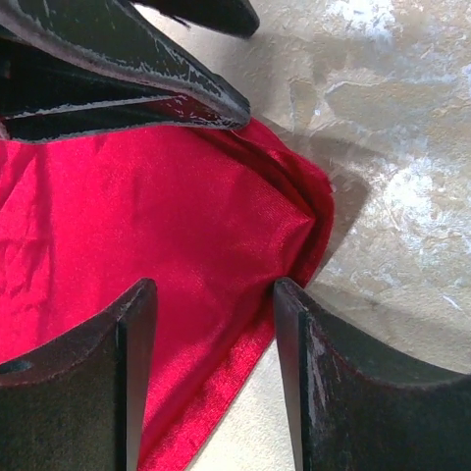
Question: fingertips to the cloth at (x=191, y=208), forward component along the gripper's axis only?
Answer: roughly 3.8 cm

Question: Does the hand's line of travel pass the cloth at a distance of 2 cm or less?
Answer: yes

